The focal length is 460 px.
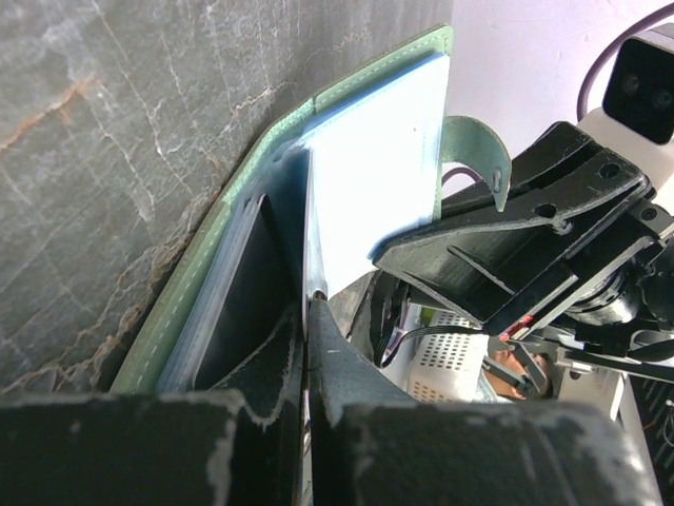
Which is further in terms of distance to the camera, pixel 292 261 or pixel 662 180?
pixel 662 180

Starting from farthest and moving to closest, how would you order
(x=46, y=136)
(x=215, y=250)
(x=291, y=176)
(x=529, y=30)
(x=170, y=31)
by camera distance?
(x=529, y=30)
(x=291, y=176)
(x=215, y=250)
(x=170, y=31)
(x=46, y=136)

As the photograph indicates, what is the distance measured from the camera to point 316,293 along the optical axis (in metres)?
0.159

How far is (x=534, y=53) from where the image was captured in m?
0.570

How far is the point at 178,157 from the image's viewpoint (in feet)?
0.292

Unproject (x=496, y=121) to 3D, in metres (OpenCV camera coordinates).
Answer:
(0.215, -0.178, 0.627)

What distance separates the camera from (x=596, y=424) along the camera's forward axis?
3.4cm

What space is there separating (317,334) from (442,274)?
0.413ft

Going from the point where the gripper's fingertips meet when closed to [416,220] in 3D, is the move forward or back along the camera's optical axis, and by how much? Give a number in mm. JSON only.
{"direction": "forward", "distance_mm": 51}

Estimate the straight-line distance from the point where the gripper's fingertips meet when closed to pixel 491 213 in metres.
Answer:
0.103

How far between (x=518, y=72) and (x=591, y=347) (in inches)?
15.30

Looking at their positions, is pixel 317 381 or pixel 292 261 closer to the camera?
pixel 317 381

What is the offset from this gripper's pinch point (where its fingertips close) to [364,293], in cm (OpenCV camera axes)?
(2.8, 0.8, 15.3)

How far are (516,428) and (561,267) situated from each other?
0.206 metres

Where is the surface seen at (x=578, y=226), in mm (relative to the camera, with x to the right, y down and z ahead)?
(109, -12, 210)

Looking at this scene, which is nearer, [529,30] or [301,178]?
[301,178]

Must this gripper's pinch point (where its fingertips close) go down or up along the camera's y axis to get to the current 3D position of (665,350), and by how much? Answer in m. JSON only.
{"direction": "down", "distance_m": 0.045}

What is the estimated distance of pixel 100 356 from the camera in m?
0.077

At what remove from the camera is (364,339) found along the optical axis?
32.5 centimetres

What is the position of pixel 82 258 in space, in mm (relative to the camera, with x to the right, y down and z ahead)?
(-40, 1, 70)

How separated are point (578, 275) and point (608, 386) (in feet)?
2.890

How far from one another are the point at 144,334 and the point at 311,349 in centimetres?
3.5

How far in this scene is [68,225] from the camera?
0.217 feet

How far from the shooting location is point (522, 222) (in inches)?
7.80

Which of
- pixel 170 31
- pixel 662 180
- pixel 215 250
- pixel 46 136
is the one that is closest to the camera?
pixel 46 136

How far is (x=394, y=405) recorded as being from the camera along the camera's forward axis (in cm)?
3.4

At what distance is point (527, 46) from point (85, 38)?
613 millimetres
